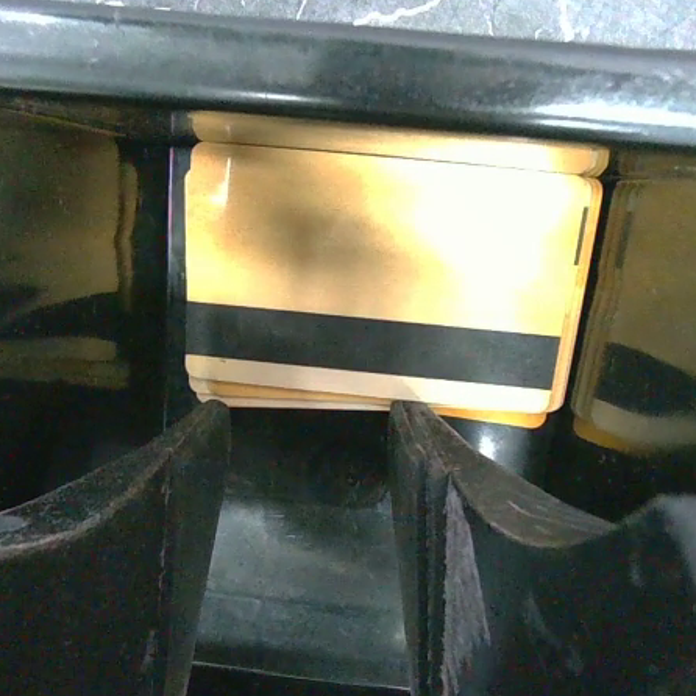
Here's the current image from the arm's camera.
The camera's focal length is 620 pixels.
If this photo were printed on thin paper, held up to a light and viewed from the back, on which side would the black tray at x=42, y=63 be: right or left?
right

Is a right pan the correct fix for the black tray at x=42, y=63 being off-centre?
no

